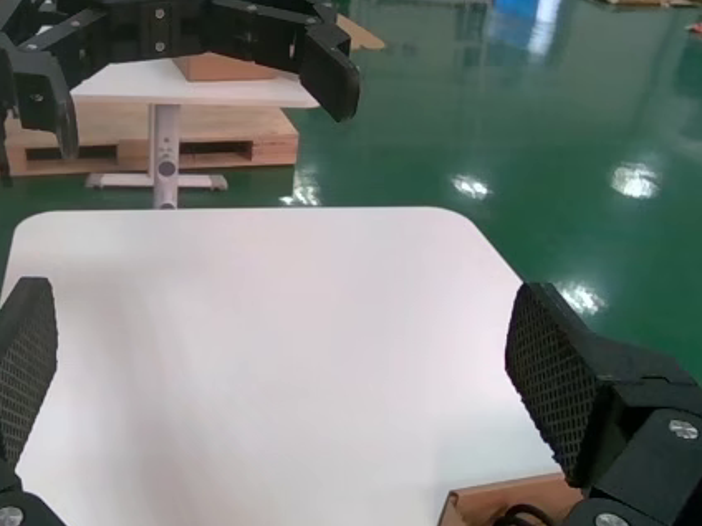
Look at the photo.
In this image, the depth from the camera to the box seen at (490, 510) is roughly 526 mm.
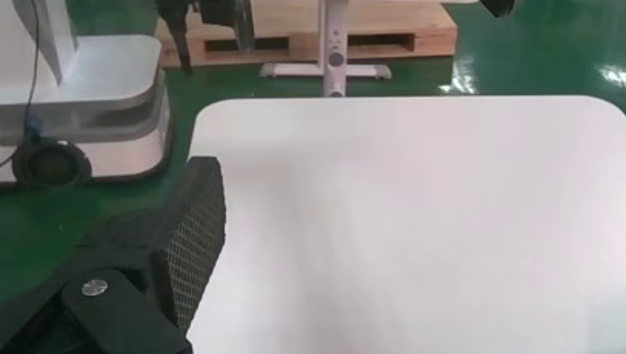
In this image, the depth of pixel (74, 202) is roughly 1837 mm.
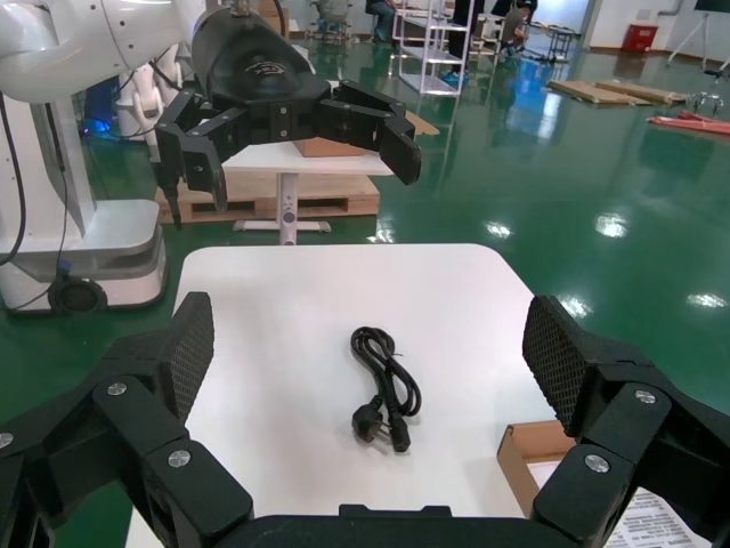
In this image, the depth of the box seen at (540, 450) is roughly 541 mm.
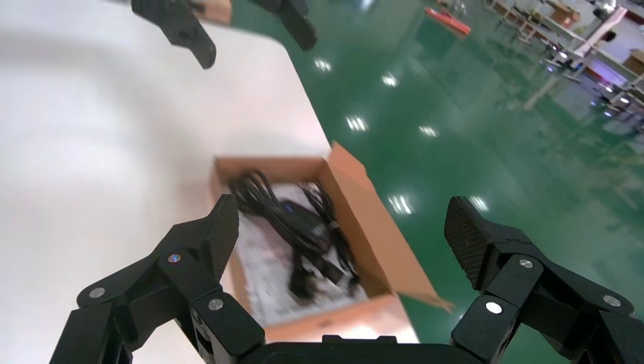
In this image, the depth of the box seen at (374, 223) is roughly 502 mm.
